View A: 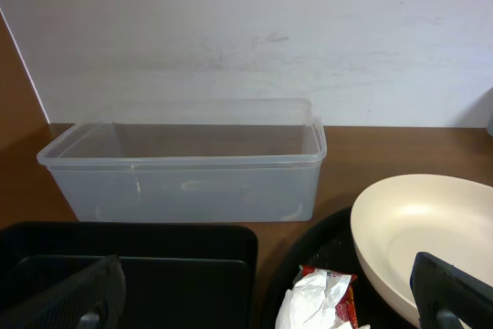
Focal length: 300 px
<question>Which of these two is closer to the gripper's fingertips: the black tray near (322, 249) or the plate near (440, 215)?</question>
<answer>the black tray</answer>
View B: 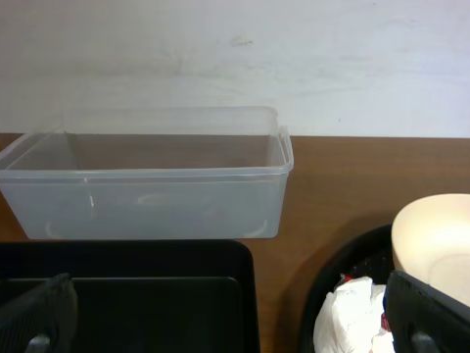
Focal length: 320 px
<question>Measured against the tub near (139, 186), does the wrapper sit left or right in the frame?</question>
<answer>right</answer>
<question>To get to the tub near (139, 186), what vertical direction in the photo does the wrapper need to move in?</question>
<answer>up</answer>
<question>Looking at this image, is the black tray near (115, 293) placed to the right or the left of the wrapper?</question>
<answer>left</answer>
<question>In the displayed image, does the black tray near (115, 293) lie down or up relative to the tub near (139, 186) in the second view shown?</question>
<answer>down</answer>
